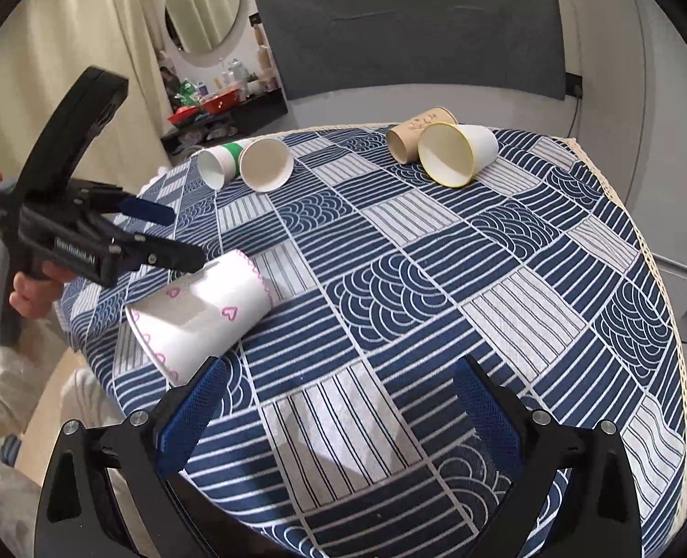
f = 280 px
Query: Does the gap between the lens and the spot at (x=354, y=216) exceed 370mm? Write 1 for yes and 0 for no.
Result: 0
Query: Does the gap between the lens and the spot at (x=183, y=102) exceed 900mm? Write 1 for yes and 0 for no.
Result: 1
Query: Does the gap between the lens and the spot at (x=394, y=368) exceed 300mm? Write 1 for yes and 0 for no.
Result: 0
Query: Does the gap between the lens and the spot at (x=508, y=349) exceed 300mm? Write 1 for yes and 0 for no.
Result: 0
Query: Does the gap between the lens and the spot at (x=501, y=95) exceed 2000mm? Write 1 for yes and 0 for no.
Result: 0
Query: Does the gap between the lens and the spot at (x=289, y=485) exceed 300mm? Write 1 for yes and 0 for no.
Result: 0
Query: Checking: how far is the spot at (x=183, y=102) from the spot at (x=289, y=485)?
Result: 1701mm
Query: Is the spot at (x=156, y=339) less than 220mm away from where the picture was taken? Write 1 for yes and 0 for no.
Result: 1
